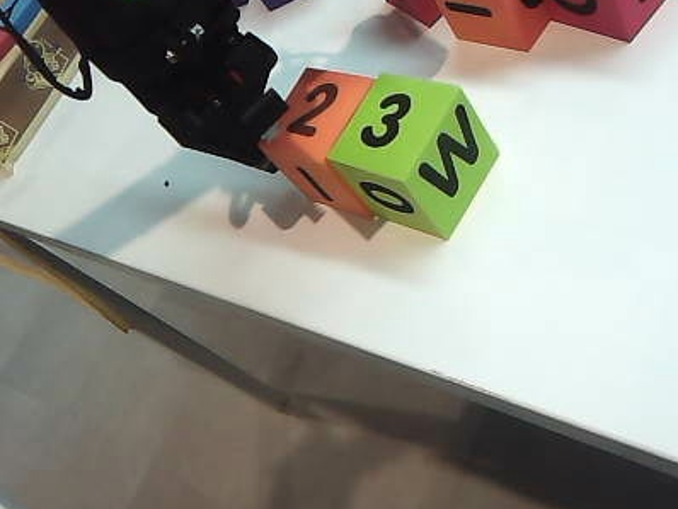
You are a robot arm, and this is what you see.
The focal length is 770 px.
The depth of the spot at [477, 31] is 415 mm.
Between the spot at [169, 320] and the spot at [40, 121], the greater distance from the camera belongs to the spot at [169, 320].
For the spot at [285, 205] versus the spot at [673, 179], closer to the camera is the spot at [673, 179].
